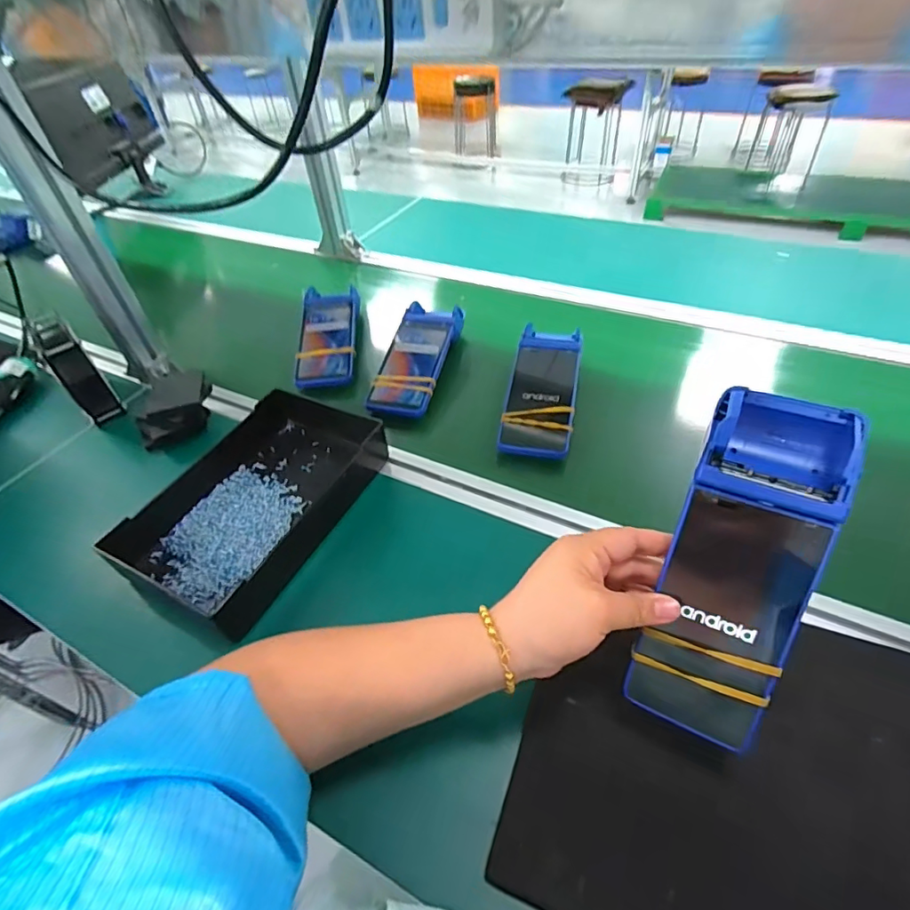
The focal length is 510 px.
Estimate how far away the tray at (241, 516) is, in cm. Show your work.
Opposite edges: (325, 405), (168, 597)
Real span ≈ 26.5 cm
Span in pixels = sqrt((325 - 168)^2 + (597 - 405)^2) = 248 px
Distance from the camera = focal length * real span / span in pixels = 510 * 26.5 / 248 = 54.5 cm
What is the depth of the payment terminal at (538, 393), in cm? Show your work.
Opposite edges: (546, 333), (530, 458)
Real span ≈ 15.9 cm
Span in pixels = sqrt((546 - 530)^2 + (458 - 333)^2) = 126 px
Distance from the camera = focal length * real span / span in pixels = 510 * 15.9 / 126 = 64.4 cm
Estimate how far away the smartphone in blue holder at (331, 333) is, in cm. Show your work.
Opposite edges: (333, 294), (322, 389)
Real span ≈ 14.5 cm
Span in pixels = sqrt((333 - 322)^2 + (389 - 294)^2) = 96 px
Distance from the camera = focal length * real span / span in pixels = 510 * 14.5 / 96 = 77.0 cm
